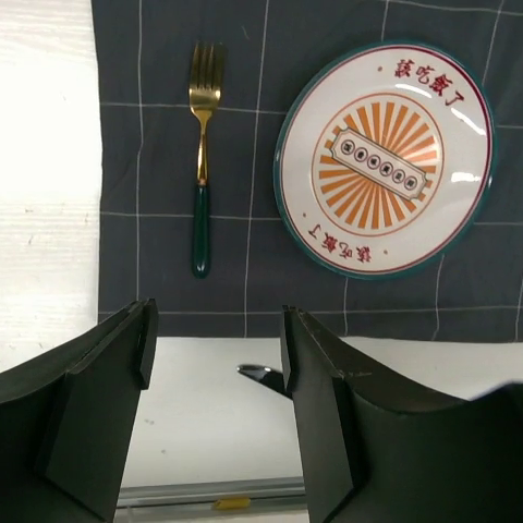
the plate z-depth ... 376 mm
estimated width of the plate ... 196 mm
the fork distance from viewpoint ... 355 mm
